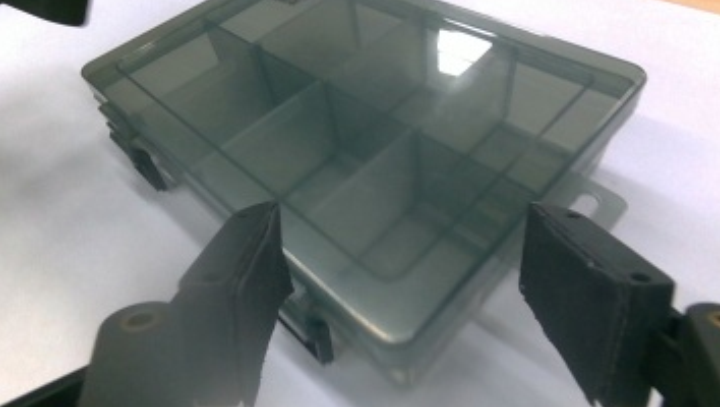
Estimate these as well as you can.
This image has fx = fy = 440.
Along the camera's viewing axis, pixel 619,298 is 2.6in out.
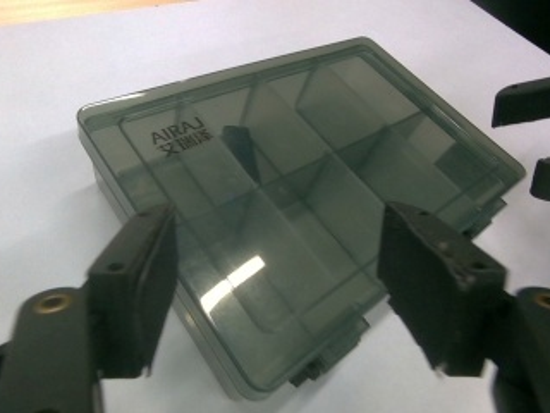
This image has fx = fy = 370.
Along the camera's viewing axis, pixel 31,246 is 6.1in out.
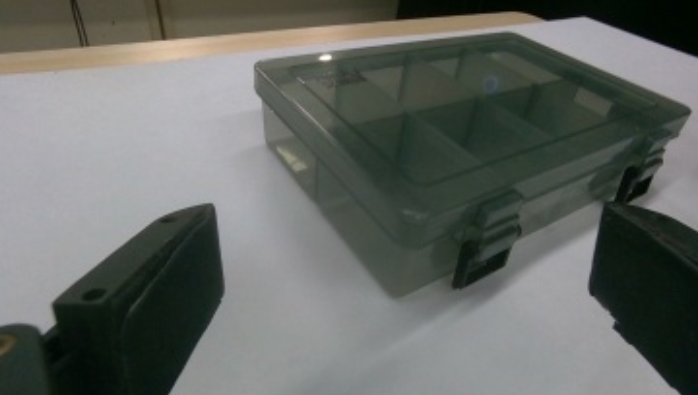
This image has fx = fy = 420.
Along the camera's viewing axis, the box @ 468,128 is 8.9in out.
